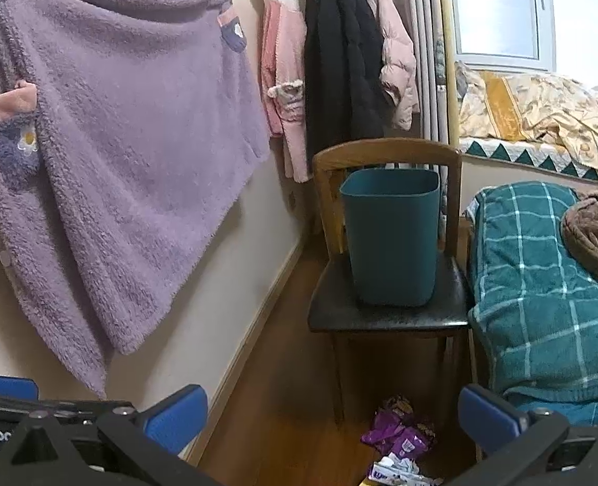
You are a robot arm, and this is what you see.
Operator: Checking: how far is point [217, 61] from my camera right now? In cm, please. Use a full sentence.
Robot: The camera is separated from point [217, 61] by 104.9 centimetres.
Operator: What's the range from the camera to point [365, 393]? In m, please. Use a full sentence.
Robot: Point [365, 393] lies at roughly 1.219 metres from the camera.
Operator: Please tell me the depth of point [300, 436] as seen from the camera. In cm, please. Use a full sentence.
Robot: Seen from the camera, point [300, 436] lies at a depth of 112.2 centimetres.
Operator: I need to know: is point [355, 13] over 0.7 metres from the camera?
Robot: Yes
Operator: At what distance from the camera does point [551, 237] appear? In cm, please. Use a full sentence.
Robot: The estimated depth of point [551, 237] from the camera is 82.8 centimetres.
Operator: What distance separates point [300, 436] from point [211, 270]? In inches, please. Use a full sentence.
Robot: The distance of point [300, 436] from point [211, 270] is about 24.2 inches.
